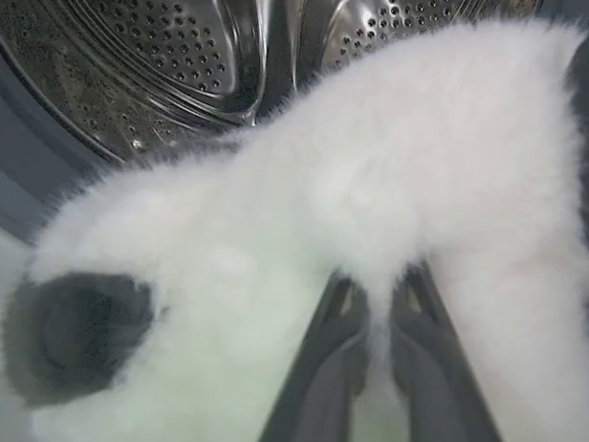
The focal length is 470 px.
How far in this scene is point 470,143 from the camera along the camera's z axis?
9.2 cm

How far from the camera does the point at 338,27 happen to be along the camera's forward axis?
56.7 centimetres

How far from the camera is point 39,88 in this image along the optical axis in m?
0.311

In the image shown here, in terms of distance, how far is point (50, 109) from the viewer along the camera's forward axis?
0.310 metres

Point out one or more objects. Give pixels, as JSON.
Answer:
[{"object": "steel drum", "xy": [164, 20]}, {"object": "plush toy", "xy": [375, 209]}]

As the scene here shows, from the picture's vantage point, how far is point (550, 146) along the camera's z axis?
0.087m

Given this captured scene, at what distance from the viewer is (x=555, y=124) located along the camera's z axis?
8.8cm

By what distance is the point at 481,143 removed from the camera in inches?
3.60

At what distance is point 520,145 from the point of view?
8.9 cm
